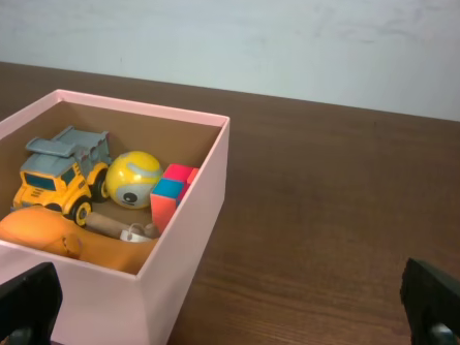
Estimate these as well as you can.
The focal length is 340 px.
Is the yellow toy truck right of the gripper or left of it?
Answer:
Left
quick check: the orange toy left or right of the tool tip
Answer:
Left
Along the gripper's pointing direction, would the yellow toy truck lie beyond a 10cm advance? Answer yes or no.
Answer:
Yes
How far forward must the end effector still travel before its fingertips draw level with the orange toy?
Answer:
12cm
